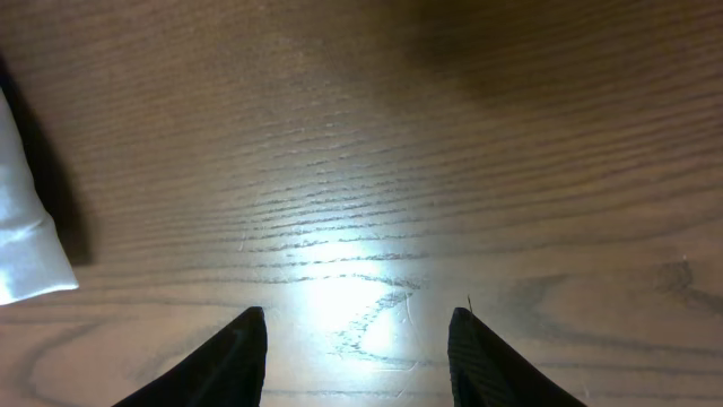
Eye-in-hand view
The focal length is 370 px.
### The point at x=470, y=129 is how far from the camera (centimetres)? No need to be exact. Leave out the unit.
17

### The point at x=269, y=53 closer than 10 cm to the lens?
no

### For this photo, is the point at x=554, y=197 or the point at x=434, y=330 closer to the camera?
point at x=554, y=197

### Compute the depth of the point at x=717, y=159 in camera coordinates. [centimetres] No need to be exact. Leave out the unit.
16

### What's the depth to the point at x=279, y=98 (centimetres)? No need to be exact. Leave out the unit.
17

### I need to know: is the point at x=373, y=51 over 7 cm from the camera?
yes

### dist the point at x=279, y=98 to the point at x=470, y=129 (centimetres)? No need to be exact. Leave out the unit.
9

